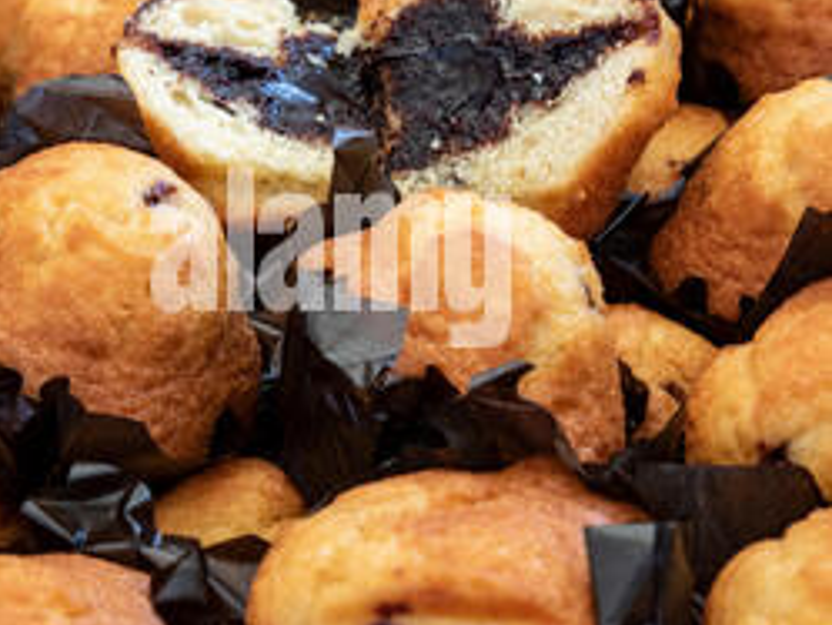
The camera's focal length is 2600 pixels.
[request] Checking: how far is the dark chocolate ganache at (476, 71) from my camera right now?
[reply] Around 605 mm
